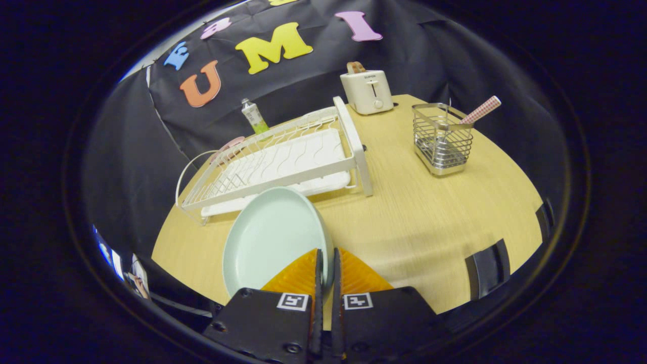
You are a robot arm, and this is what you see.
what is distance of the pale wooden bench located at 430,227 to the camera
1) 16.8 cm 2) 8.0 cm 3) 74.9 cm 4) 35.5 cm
1)
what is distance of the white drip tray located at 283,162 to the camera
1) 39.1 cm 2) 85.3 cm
1)
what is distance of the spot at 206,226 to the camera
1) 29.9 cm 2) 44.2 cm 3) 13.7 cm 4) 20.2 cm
1)
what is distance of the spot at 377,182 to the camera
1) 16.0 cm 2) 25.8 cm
2)
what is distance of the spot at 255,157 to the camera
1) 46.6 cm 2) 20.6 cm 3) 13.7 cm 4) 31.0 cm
1)
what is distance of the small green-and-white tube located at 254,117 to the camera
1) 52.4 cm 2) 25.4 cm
1)
